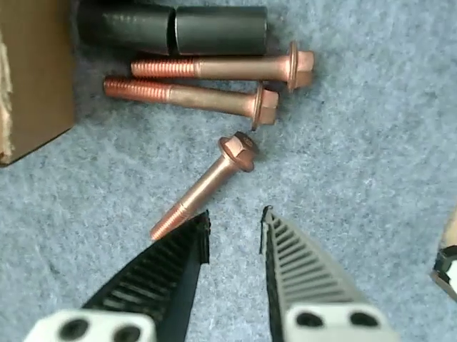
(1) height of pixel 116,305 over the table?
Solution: 8.5 cm
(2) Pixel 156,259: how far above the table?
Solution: 6.4 cm
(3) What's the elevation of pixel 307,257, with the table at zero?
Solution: 5.9 cm
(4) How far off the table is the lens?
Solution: 14.5 cm
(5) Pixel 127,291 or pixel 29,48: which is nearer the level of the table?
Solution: pixel 29,48
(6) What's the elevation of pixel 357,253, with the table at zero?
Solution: 0.0 cm
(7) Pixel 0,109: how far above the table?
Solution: 5.1 cm
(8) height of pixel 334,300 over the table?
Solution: 7.7 cm
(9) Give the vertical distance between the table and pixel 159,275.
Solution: 7.2 cm
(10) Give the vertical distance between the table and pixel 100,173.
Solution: 0.0 cm
